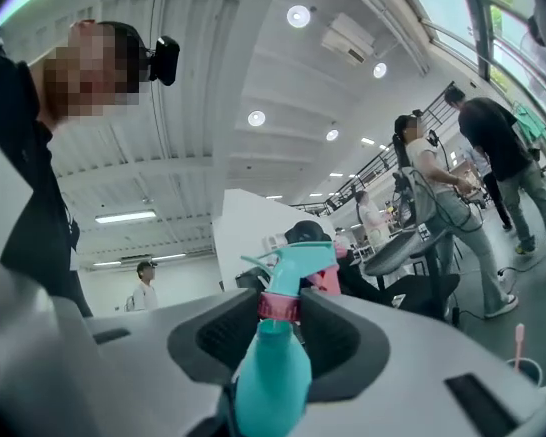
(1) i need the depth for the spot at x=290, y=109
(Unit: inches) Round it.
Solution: Approx. 176 inches
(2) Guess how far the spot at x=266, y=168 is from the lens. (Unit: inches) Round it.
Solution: Approx. 259 inches
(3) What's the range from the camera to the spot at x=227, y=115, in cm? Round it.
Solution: Approx. 134 centimetres
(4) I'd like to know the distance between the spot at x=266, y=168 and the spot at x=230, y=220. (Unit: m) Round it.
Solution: Approx. 3.76 metres
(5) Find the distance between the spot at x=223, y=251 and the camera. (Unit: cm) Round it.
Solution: Approx. 316 centimetres
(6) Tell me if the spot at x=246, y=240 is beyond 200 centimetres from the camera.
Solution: Yes
